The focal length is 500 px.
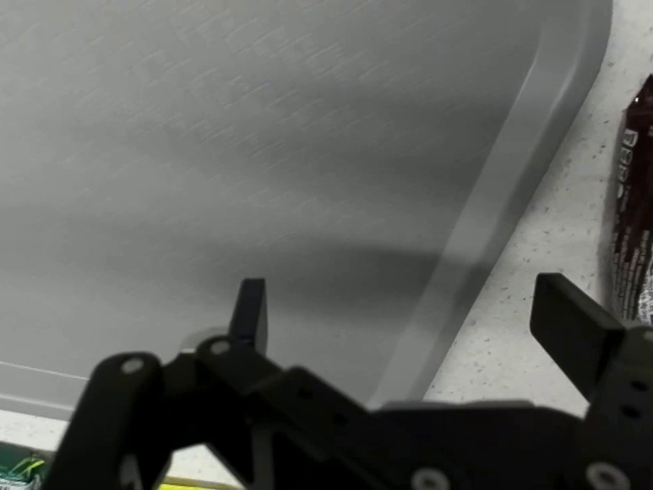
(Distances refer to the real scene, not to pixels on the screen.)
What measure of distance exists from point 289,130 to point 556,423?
167mm

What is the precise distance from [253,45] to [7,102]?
0.363 ft

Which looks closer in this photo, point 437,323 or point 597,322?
point 597,322

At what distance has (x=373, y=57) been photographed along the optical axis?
0.693ft

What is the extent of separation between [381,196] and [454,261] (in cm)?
5.2

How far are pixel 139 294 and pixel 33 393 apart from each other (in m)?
0.092

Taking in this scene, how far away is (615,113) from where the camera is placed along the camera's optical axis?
232mm

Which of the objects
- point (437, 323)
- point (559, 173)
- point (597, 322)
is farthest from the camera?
point (437, 323)

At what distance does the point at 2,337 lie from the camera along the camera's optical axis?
271 millimetres

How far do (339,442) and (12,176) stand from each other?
220 millimetres

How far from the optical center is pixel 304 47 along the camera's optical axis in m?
0.208

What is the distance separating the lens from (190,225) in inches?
9.58

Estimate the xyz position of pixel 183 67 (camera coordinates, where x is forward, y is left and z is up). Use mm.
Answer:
(208, 61, 76)

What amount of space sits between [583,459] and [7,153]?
246 mm

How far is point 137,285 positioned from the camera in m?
0.258

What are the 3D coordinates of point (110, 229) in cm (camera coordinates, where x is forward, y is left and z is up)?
(24.2, 10.7, 0.8)

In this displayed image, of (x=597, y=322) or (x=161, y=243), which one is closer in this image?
(x=597, y=322)

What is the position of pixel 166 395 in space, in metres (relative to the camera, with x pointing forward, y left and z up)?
(0.106, 0.035, -0.032)

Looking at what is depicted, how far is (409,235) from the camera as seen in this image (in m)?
0.252

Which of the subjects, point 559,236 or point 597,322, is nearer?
point 597,322

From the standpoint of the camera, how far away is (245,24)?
20.2cm

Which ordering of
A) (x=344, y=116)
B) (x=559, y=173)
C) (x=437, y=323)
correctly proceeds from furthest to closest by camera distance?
(x=437, y=323)
(x=559, y=173)
(x=344, y=116)

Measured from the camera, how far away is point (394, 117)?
224mm
